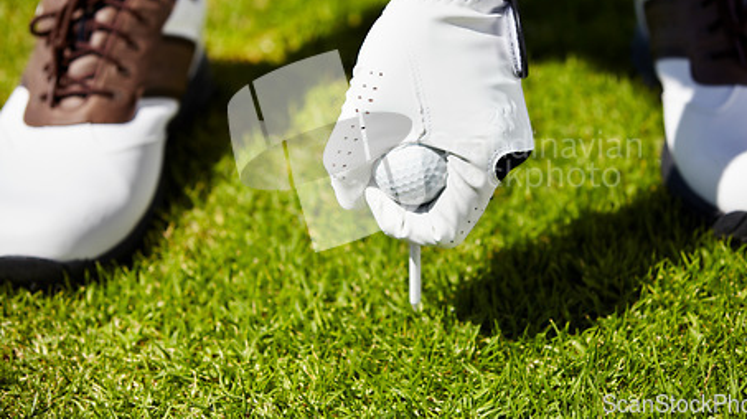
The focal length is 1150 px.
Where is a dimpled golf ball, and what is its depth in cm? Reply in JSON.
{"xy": [411, 174], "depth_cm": 67.1}
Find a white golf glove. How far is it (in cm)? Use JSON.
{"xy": [436, 93], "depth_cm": 66.8}
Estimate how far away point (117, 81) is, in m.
0.862
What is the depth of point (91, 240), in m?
0.792
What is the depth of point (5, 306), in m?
0.774
